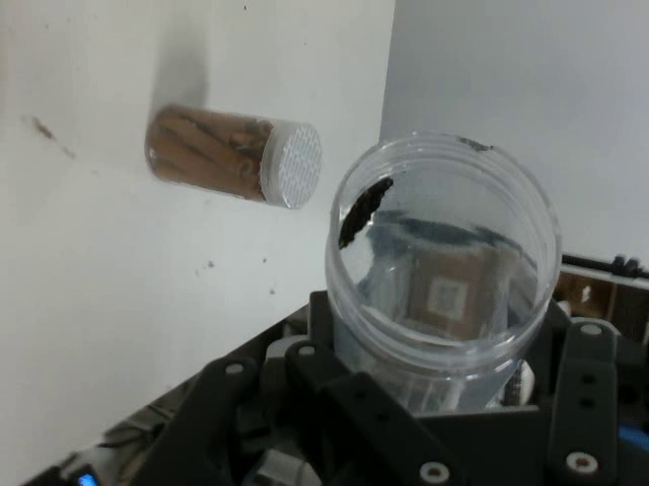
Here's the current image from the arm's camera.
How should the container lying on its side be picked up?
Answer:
Grip it gently around its rounded body so that it doesn't roll away.
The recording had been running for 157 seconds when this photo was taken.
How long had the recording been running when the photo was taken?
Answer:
157 seconds
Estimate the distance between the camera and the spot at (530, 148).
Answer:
Its depth is about 44.1 inches.
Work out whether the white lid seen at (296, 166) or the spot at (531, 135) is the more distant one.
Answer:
The spot at (531, 135), I'd say.
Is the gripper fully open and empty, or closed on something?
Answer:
Closed on a clear container
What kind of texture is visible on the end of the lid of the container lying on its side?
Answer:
Small bumps or dots
